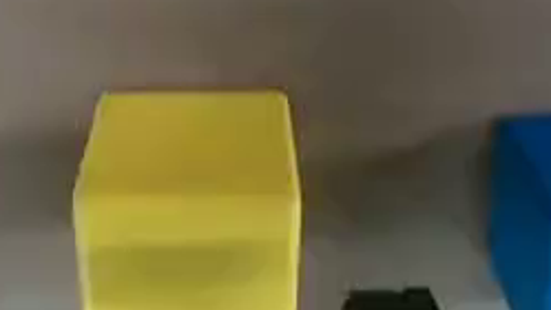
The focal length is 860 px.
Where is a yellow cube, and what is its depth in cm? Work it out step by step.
Position in the image: (189, 187)
Opposite edges: (76, 229), (297, 229)
Size in the image = 297 − 76 = 221 px
Real size ≈ 4.7 cm
Distance from the camera = focal length × real size ÷ size in the image = 860 × 4.7 ÷ 221 = 18.3 cm
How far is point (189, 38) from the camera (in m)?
0.218
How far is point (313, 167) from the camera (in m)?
0.234
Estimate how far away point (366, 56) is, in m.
0.220
